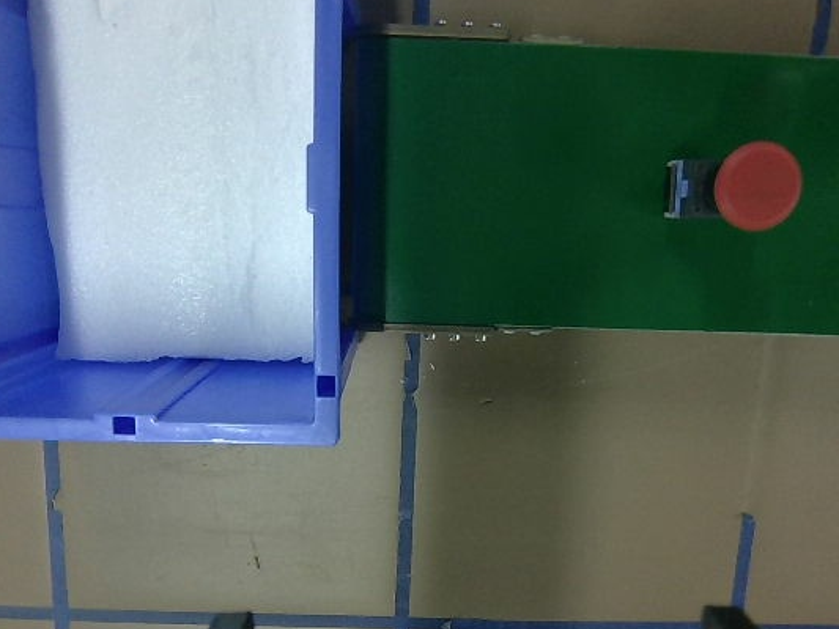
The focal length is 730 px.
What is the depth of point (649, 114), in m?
0.38
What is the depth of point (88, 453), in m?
0.49
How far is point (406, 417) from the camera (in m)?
0.49
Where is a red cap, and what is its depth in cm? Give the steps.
Pixel: (759, 181)
Edge pixels: (758, 142), (758, 230)
Size in the image = 230 - 142 = 88 px
Physical size ≈ 3.9 cm
Distance = focal length · physical size / size in the image = 730 · 3.9 / 88 = 32.4 cm
